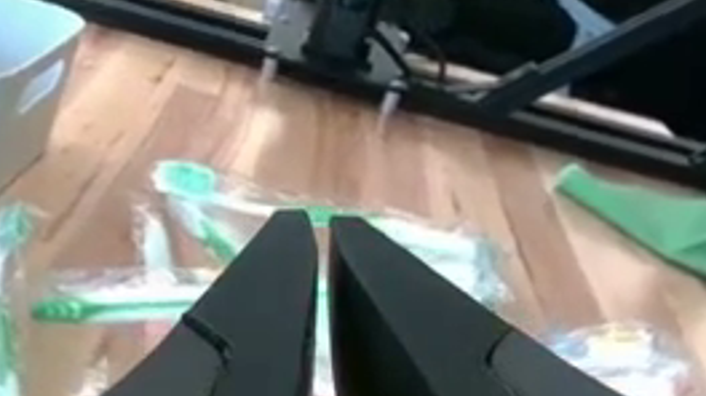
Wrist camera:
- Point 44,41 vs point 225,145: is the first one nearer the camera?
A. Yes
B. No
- A.
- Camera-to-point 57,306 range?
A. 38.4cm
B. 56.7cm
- A.
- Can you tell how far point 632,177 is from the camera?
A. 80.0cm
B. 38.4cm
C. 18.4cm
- A.
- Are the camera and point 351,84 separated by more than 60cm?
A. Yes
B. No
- A.
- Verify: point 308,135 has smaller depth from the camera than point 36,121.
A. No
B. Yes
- A.
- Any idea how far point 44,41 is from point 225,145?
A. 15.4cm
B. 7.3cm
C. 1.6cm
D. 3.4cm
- A.
